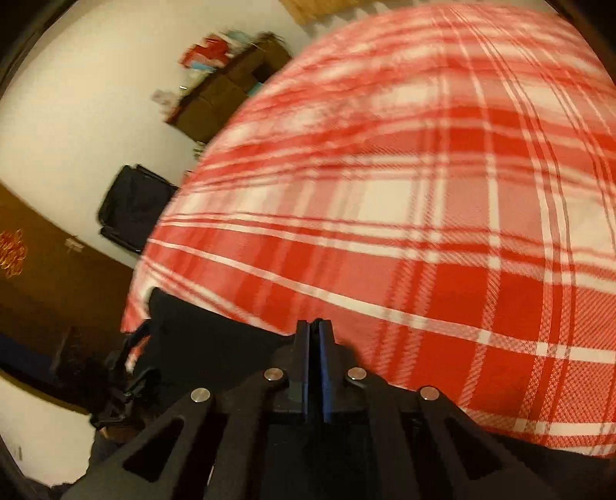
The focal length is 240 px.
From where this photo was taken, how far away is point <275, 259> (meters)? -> About 0.205 m
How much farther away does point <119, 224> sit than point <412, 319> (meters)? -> About 1.229 m
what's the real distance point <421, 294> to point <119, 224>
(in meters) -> About 1.965 m
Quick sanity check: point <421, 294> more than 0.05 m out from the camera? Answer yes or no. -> Yes
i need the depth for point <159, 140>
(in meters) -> About 1.457 m
